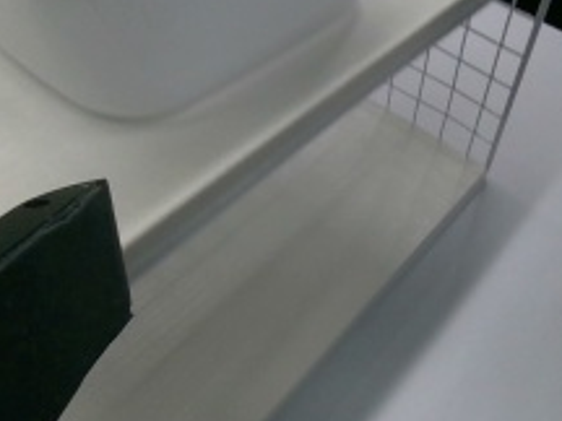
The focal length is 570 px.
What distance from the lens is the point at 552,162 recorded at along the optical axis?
0.43 m

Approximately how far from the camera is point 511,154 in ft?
1.42

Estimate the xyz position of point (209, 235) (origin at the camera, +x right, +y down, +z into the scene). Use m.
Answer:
(-0.045, 0.016, 0.381)

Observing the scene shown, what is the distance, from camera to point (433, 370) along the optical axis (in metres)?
0.33

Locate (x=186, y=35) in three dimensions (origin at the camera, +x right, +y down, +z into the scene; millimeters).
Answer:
(-25, -48, 160)

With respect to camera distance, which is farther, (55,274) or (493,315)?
(493,315)

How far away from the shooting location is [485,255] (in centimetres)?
37.5

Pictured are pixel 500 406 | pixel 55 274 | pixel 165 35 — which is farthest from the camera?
pixel 500 406

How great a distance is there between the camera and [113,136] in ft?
0.57

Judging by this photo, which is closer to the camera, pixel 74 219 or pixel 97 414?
pixel 74 219

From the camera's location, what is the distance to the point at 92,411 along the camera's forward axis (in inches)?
12.33

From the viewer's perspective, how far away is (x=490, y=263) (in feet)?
1.22

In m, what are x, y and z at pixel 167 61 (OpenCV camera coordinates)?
(-0.030, -0.041, 0.163)

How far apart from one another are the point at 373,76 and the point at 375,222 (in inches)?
7.72

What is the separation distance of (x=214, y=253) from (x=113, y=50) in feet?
0.74

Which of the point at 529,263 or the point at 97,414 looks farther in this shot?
the point at 529,263

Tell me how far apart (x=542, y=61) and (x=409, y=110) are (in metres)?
0.15

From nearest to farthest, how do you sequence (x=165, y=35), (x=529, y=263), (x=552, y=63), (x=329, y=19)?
(x=165, y=35) → (x=329, y=19) → (x=529, y=263) → (x=552, y=63)

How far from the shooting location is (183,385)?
12.53 inches

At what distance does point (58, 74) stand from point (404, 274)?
0.26m

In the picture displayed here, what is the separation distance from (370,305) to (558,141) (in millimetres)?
226

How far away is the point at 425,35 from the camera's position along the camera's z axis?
8.20 inches
